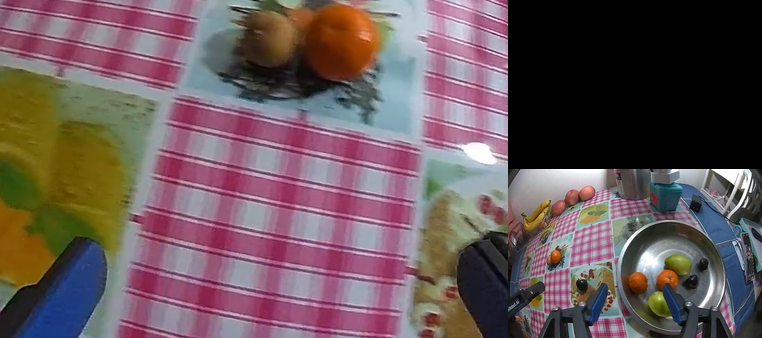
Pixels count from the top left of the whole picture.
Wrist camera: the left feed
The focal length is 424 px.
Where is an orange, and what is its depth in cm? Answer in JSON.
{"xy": [341, 43], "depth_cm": 18.5}
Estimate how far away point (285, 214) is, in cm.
18.4
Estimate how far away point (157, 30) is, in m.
0.207
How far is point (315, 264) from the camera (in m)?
0.178
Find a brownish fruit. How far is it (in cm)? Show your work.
Position in the image: (268, 38)
Edge pixels: (262, 67), (276, 12)
Size in pixels = √((276 − 262)² + (67 − 12)²) = 57 px
Real size ≈ 2.6 cm
Distance = focal length × real size ÷ size in pixels = 424 × 2.6 ÷ 57 = 19.3 cm
